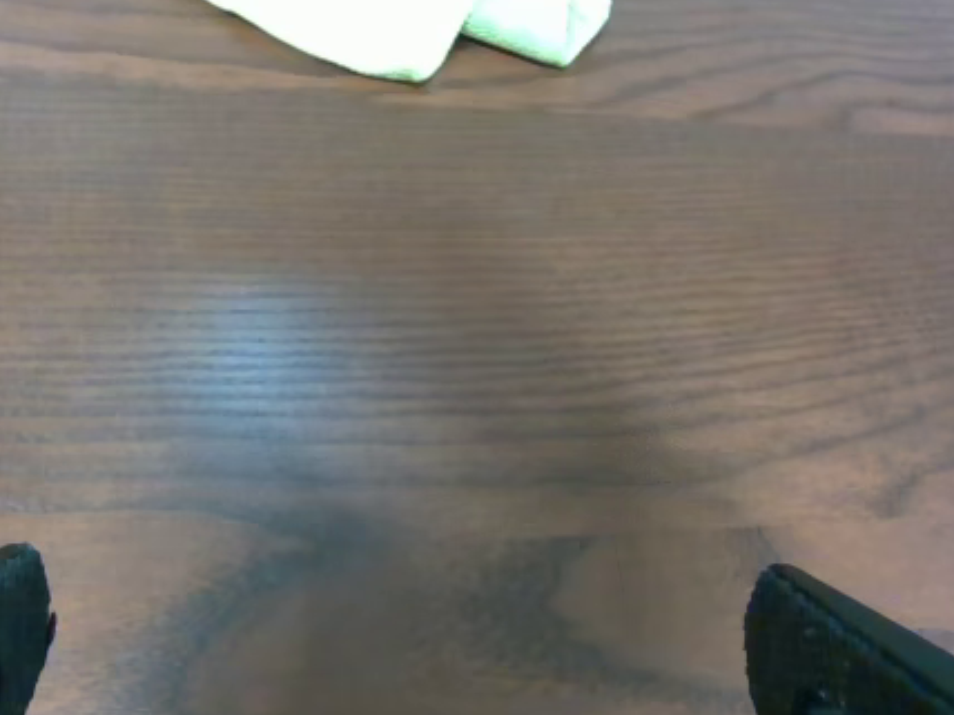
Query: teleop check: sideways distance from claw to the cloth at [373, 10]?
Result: left: 0.011 m
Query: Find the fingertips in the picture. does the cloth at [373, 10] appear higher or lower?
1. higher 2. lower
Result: 1. higher
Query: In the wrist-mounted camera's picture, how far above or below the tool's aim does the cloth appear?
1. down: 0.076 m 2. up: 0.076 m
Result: 2. up: 0.076 m
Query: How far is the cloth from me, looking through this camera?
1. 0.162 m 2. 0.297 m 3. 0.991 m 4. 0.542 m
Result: 2. 0.297 m
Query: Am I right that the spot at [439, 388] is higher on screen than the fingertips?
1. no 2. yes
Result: 2. yes
